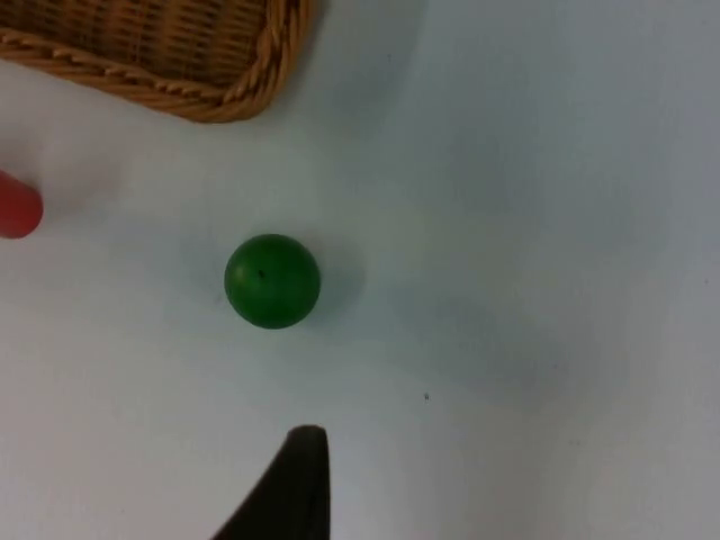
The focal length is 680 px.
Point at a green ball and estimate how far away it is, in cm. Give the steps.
Position in the image: (272, 280)
Edge pixels: (224, 281), (321, 281)
Size in the image = 321 − 224 = 97 px
True size ≈ 4.5 cm
Distance from the camera = focal length × true size / size in the image = 680 × 4.5 / 97 = 31.5 cm
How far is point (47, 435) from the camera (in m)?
0.336
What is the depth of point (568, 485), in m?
0.327
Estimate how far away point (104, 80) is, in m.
0.318
